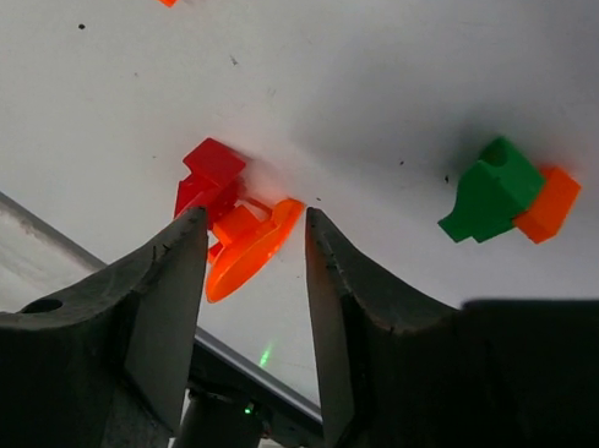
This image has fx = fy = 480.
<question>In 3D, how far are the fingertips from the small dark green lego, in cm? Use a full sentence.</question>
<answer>Measured from the fingertips, the small dark green lego is 7.2 cm away.</answer>
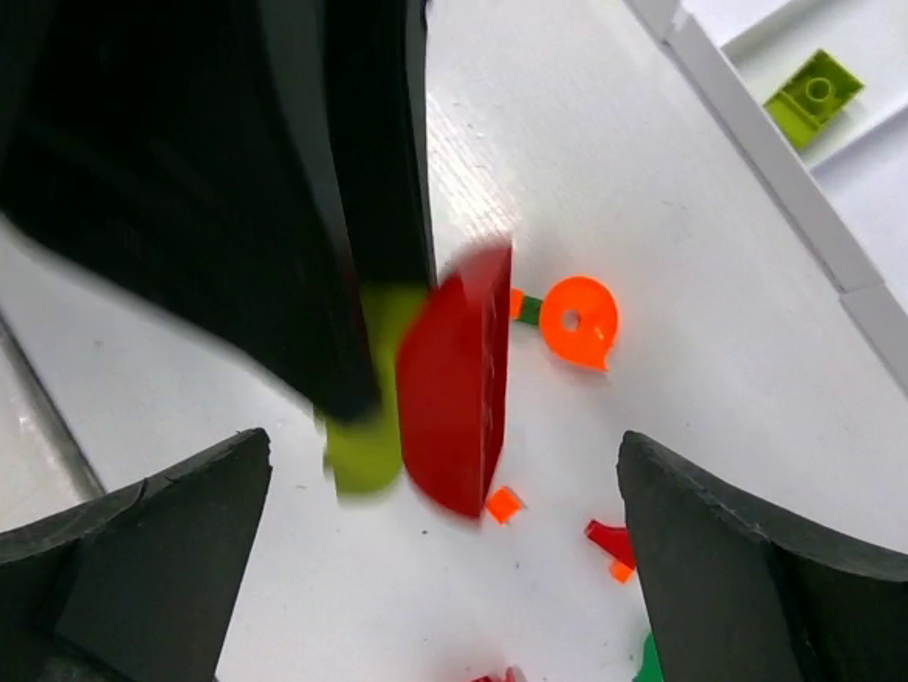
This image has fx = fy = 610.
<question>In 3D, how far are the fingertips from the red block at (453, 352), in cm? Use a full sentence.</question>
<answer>Measured from the fingertips, the red block at (453, 352) is 3.5 cm away.</answer>
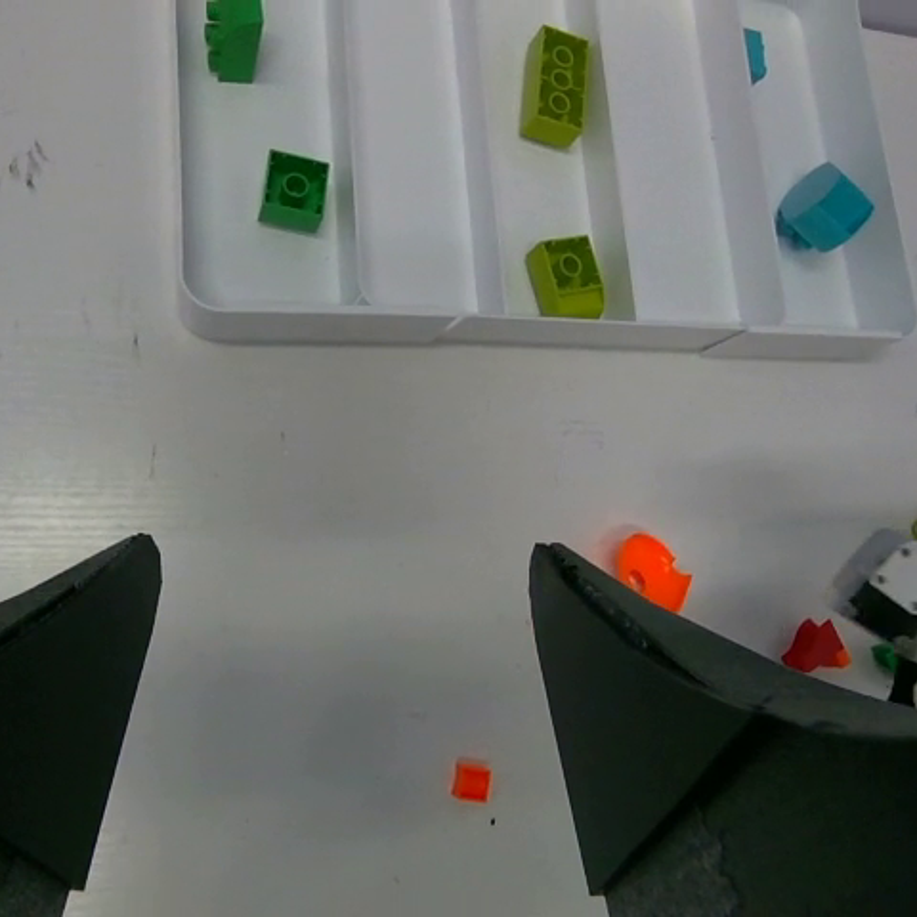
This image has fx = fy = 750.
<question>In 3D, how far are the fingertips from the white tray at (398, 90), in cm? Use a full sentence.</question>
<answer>Measured from the fingertips, the white tray is 36.8 cm away.</answer>
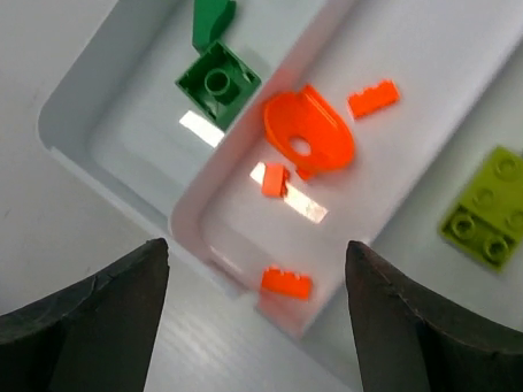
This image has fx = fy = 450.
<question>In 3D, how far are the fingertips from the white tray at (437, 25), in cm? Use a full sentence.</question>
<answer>Measured from the fingertips, the white tray at (437, 25) is 15.9 cm away.</answer>
